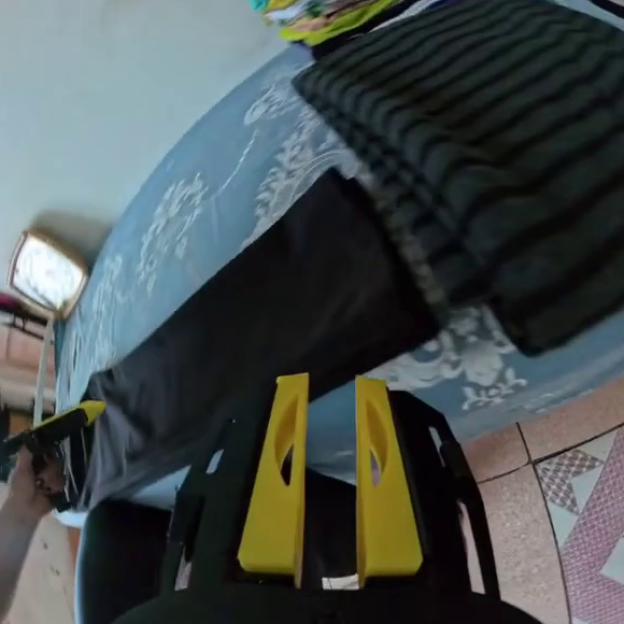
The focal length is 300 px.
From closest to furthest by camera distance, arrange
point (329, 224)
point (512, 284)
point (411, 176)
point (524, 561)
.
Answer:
point (512, 284) → point (411, 176) → point (329, 224) → point (524, 561)

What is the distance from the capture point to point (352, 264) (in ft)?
1.20

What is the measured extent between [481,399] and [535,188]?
0.760 feet

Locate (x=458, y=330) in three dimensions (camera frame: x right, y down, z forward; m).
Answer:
(0.152, 0.014, 0.293)

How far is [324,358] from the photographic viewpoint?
348 millimetres

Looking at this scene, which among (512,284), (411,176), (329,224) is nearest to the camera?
(512,284)

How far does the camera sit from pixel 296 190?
1.735 ft

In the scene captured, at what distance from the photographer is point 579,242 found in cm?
16.5

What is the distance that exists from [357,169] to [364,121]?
0.456 ft

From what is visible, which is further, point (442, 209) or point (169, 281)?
point (169, 281)

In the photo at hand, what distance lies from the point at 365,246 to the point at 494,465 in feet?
3.21

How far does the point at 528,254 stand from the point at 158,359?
653mm

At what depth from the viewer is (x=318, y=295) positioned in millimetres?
385

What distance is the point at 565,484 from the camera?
2.256 ft

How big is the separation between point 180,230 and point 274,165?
12.76 inches

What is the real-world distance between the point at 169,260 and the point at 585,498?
149.0 cm

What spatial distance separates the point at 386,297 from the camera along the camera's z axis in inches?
12.52

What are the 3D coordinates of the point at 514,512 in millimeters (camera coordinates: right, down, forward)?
(718, 661, 745)

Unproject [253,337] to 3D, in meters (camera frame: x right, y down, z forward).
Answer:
(-0.086, 0.035, 0.442)

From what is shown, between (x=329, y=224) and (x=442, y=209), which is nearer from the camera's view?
(x=442, y=209)

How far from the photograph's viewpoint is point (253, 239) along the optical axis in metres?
0.55

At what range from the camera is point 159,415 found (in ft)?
1.83

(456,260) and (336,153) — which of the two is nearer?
(456,260)
